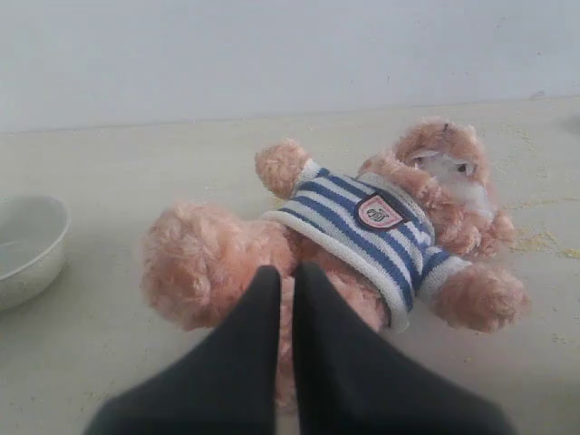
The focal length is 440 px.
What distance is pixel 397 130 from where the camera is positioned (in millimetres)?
620

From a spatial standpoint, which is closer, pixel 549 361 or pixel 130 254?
pixel 549 361

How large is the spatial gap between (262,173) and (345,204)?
0.277 feet

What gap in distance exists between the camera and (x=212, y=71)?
2.190 ft

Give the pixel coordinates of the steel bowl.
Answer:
[36,258]

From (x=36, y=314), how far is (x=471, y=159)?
37.9 centimetres

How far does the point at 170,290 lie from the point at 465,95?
0.59m

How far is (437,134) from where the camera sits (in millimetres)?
369

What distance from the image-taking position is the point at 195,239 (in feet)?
0.77

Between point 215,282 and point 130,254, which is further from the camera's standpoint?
point 130,254

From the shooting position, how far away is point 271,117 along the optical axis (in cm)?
69.7

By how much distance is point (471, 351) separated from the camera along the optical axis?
311 millimetres

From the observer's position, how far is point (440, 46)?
63.9 cm

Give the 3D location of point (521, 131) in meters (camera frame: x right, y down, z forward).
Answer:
(0.303, -0.085, 0.585)

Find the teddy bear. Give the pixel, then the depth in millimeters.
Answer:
[362,227], 296 millimeters

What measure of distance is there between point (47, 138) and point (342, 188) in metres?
0.56

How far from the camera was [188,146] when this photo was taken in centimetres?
63.3

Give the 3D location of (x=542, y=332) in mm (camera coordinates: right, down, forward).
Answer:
(180, 95, 319)
